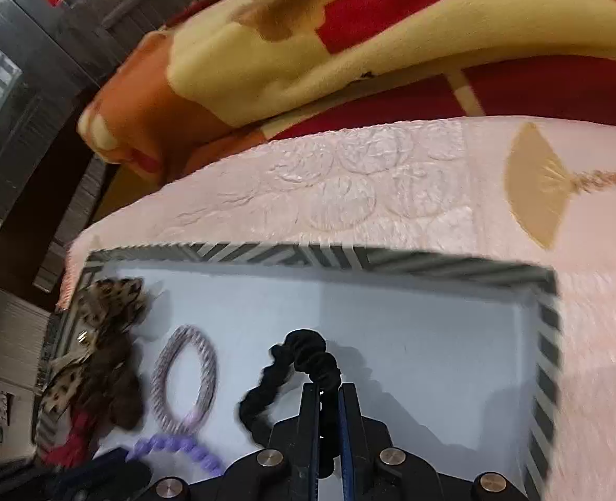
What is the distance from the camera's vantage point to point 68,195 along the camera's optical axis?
41.5 cm

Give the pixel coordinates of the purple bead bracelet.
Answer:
[176, 448]

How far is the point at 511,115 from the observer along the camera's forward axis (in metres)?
0.159

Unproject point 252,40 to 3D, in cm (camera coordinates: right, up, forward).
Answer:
(-3.5, 13.2, 16.8)

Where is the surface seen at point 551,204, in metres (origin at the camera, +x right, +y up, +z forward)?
(0.128, 0.032, 0.136)

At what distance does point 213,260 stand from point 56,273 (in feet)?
1.257

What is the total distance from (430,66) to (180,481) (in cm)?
22.8

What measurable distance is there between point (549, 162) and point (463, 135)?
0.051m

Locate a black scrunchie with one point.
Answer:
[289,374]

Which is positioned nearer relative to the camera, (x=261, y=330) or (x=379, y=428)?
(x=379, y=428)

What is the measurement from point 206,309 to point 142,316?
0.221 ft

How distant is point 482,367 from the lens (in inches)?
4.58

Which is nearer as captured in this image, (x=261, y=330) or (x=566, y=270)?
(x=566, y=270)

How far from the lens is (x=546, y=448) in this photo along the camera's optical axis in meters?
0.066

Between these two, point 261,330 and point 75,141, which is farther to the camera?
point 75,141

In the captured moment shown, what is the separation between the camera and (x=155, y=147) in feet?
0.754

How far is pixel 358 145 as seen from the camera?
0.179m

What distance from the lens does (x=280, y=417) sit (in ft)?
0.463

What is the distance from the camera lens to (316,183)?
187 mm
